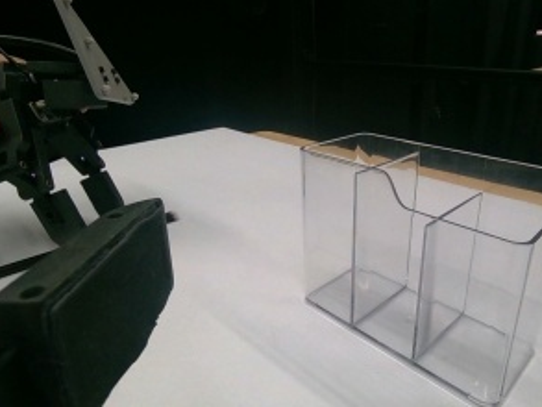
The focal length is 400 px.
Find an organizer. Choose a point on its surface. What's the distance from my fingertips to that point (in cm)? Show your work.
Where the fingertips would meet: pixel (358, 208), depth ≈ 11.2 cm
Organizer: pixel (431, 230), depth ≈ 17.7 cm
Ahead = object depth - fingertip depth = 17.7 - 11.2 = 6.5 cm
Right of the fingertips ≈ 3.7 cm
Down from the fingertips ≈ 1.4 cm
Straight-line distance = √(ahead² + right² + down²) = √(6.5² + 3.7² + 1.4²) = 7.6 cm
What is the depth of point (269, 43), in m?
1.552
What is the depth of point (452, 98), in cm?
191.3
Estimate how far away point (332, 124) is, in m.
1.780
